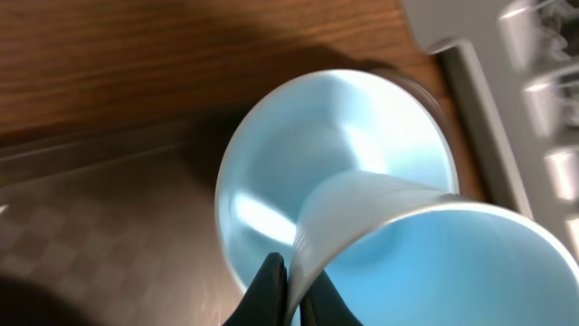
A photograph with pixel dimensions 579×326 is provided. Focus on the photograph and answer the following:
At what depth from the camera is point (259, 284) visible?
0.232 feet

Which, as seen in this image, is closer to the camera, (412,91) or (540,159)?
(540,159)

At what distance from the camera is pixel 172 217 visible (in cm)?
15.6

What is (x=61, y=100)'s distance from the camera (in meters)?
0.143

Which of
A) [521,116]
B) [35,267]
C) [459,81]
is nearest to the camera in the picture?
[35,267]

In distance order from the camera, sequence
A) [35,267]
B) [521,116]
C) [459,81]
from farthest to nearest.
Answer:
1. [459,81]
2. [521,116]
3. [35,267]

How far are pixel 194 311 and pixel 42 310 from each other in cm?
7.0

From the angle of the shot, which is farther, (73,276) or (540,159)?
(540,159)

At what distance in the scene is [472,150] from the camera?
21.3 cm

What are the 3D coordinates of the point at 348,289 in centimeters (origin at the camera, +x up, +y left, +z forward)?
(-6.4, -2.9, 14.8)

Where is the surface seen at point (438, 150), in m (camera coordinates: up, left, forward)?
(0.007, -0.076, 0.152)

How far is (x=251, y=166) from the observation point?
0.509 ft

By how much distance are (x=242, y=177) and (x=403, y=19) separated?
0.510ft

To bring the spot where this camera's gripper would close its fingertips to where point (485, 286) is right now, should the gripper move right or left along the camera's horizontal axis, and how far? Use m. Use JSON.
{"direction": "right", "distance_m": 0.072}

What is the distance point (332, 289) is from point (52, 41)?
0.171 meters

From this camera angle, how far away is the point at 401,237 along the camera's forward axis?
155 mm

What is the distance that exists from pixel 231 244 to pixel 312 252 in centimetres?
6.7

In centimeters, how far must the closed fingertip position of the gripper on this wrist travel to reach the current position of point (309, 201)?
6.9

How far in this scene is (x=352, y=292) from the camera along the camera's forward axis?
14.7cm

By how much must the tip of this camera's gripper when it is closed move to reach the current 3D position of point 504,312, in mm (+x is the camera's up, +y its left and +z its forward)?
(-18, -74, 5)

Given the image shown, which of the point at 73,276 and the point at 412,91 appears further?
the point at 412,91

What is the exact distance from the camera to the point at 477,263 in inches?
4.38

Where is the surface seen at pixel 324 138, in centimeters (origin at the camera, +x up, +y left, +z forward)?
(1.4, -1.8, 16.6)

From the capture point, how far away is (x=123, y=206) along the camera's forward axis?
0.149 m

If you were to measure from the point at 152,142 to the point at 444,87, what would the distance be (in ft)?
0.639

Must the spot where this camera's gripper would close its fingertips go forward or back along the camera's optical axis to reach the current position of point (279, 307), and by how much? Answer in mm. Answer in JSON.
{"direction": "back", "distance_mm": 31}

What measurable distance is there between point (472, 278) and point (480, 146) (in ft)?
0.400
